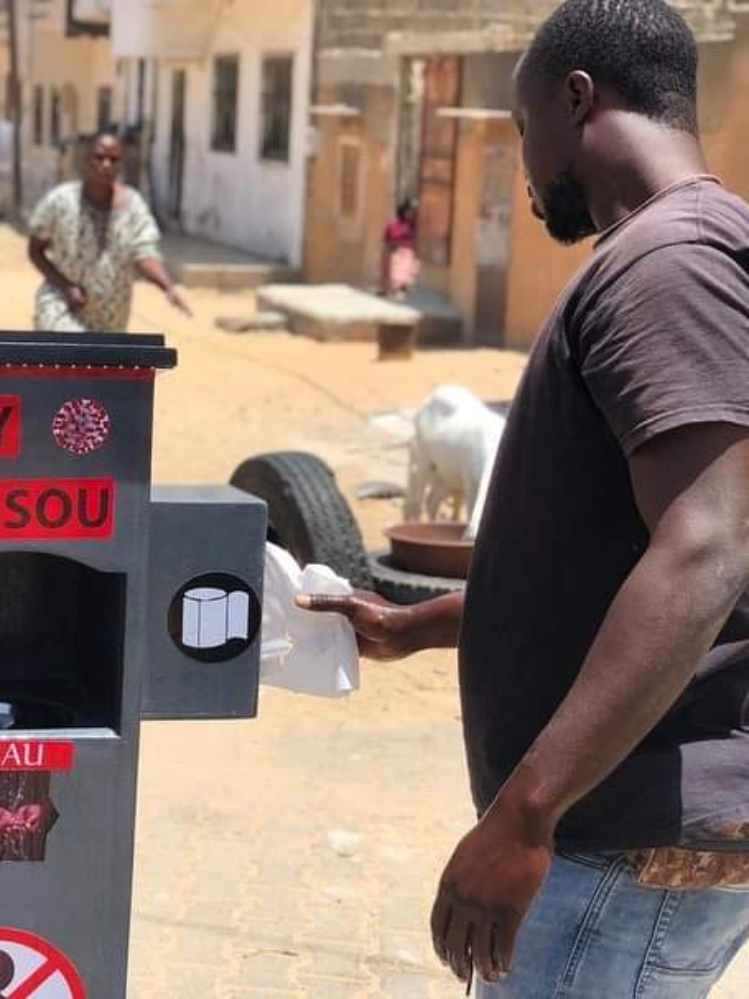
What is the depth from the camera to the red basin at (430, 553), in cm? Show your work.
Edge pixels: (388, 543), (472, 551)
Physical span across the view ≈ 29.1 cm
Span in pixels = √((472 - 388)² + (551 - 543)²) = 84 px
Focal length ≈ 1940 px
Depth = focal length · physical span / span in pixels = 1940 · 29.1 / 84 = 672.1 cm
